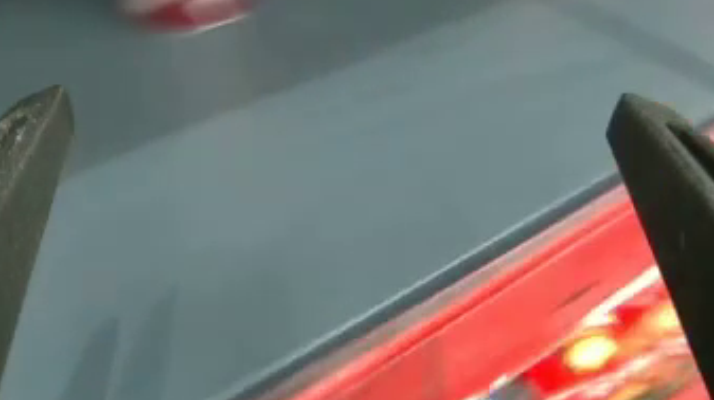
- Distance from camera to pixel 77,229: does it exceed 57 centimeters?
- No
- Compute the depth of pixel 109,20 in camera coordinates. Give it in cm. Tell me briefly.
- 31.8 centimeters, roughly.
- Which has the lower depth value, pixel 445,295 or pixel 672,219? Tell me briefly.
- Pixel 672,219, by the look of it.
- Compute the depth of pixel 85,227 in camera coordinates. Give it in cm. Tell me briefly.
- Somewhere near 23.1 centimeters.
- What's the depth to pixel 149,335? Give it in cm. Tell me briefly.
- About 20.3 centimeters from the camera.
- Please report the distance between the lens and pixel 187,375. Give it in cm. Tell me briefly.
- Depth: 19.5 centimeters.
